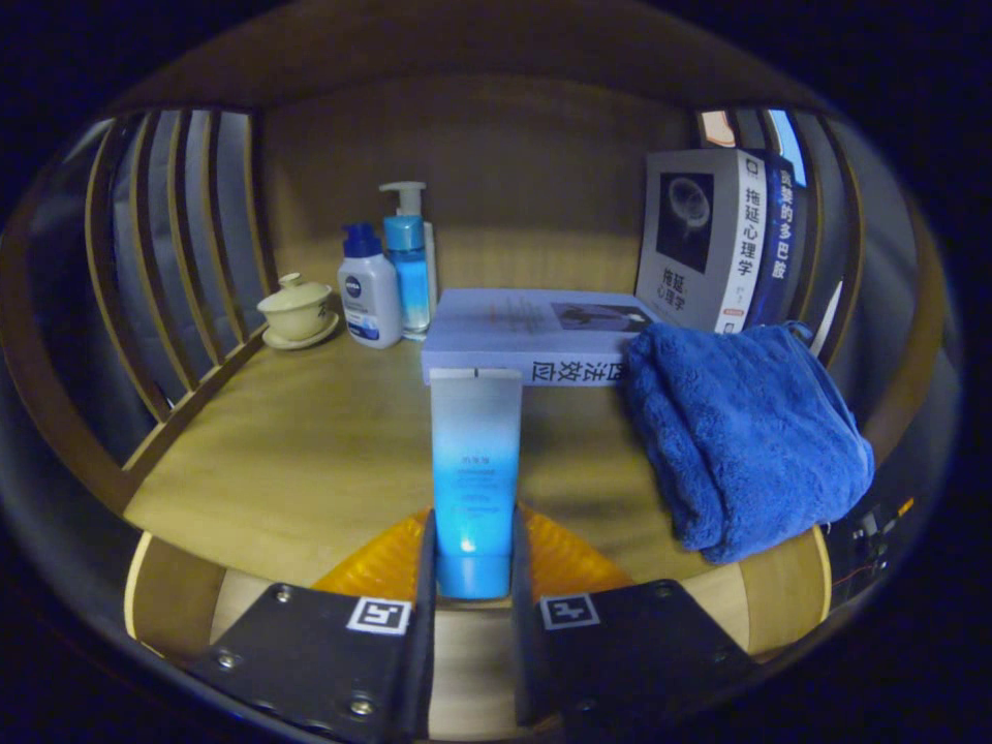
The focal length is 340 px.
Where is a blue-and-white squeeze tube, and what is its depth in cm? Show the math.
Position in the image: (475, 465)
Edges: (434, 483), (516, 483)
Span in the image = 516 - 434 = 82 px
True span ~ 3.1 cm
Depth = focal length * true span / span in the image = 340 * 3.1 / 82 = 12.9 cm
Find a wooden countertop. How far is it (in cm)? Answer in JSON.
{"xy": [302, 456], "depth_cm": 20.5}
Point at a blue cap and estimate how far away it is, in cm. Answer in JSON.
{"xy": [363, 246], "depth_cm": 26.7}
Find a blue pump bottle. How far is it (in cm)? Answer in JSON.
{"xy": [408, 258], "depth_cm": 29.2}
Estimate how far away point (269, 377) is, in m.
0.287
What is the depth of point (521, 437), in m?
0.222
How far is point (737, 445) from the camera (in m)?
0.124
